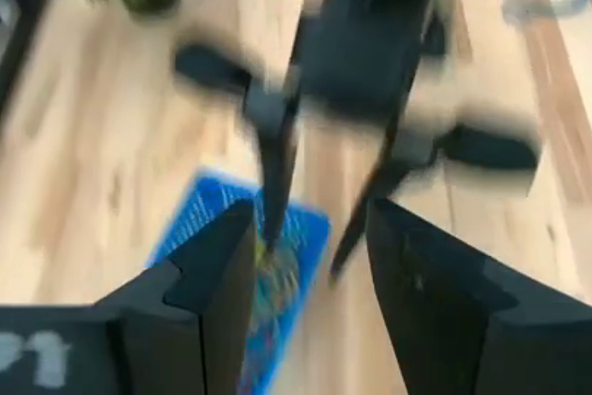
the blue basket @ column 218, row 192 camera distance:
385 millimeters
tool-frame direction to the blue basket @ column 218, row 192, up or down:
Down
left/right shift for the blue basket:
Left: 55 millimeters
